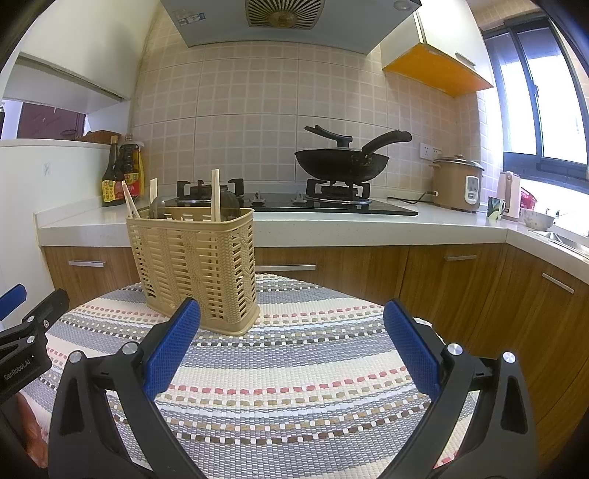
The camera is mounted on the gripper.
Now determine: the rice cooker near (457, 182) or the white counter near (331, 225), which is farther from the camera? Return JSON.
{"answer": "rice cooker"}

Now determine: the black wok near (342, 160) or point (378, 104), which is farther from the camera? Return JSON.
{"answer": "point (378, 104)"}

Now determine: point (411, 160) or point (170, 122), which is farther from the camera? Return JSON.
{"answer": "point (411, 160)"}

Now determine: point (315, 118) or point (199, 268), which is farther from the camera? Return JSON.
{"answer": "point (315, 118)"}

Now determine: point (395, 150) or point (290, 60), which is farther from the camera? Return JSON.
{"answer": "point (395, 150)"}

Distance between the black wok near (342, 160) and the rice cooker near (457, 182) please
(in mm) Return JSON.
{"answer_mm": 621}

